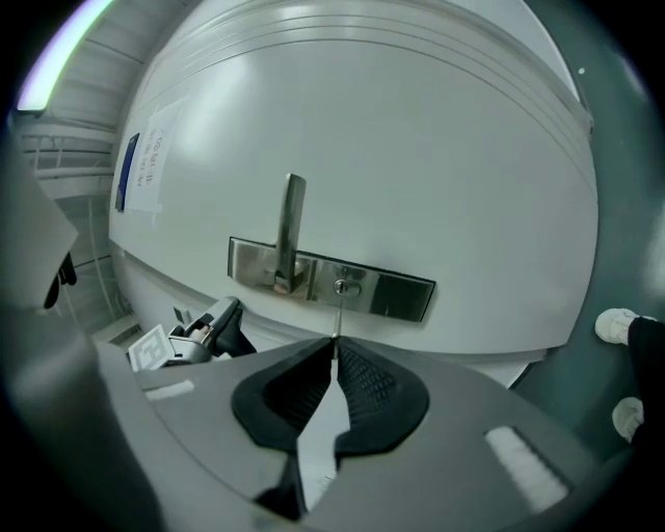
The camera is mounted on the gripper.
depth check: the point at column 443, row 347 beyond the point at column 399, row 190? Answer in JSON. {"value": true}
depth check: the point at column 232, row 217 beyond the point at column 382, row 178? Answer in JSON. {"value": true}
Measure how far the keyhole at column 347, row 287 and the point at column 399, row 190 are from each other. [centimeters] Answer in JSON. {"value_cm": 14.6}
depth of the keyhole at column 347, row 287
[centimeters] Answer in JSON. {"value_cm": 21.3}
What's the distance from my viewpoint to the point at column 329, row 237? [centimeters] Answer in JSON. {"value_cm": 20.9}
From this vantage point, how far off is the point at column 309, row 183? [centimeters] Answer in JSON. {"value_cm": 19.6}
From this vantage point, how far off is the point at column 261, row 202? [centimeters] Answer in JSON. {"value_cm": 21.0}
